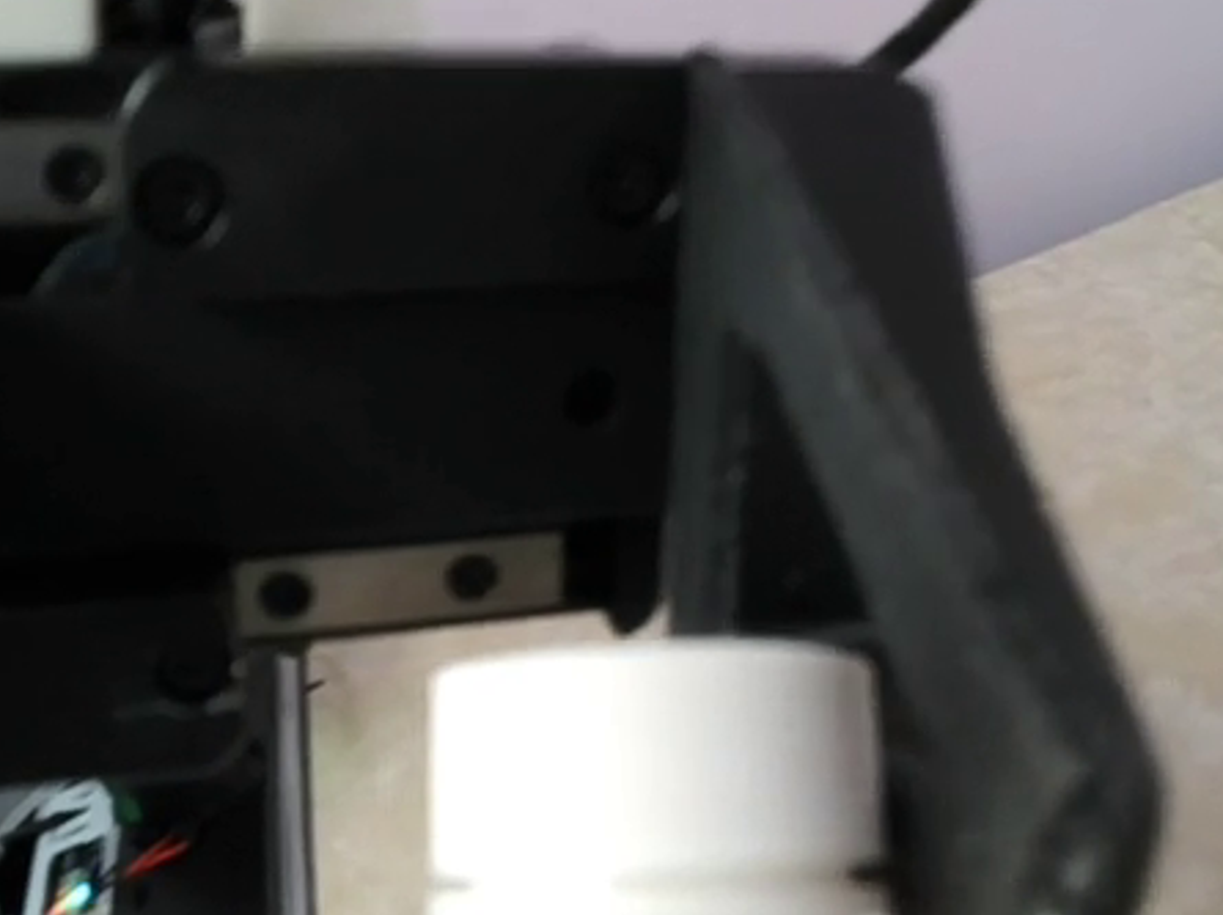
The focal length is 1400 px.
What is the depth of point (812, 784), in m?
0.076
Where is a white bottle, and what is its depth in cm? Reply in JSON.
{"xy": [655, 809], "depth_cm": 7.3}
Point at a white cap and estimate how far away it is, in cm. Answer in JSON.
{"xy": [633, 759], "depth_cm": 7.4}
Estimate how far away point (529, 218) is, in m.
0.123
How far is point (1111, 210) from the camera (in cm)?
81.1
